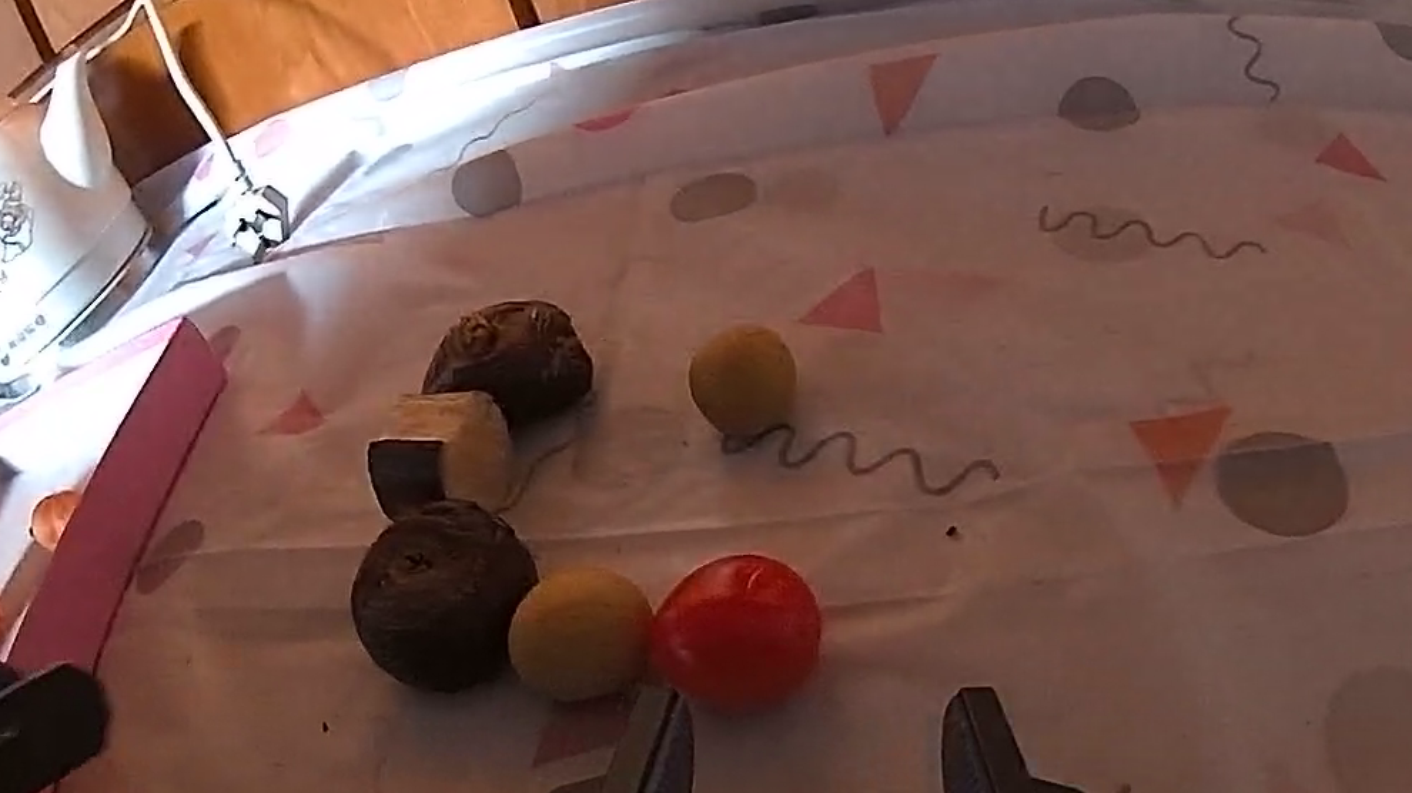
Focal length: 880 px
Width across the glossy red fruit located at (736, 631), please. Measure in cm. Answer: Around 3.1 cm
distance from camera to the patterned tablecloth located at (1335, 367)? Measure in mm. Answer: Around 189 mm
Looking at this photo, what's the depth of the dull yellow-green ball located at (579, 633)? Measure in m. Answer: Around 0.159 m
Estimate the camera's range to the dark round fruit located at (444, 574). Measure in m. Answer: Around 0.170 m
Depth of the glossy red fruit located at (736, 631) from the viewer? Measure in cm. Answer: Around 15.0 cm
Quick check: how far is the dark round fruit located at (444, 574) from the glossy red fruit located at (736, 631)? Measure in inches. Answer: Around 2.6 in
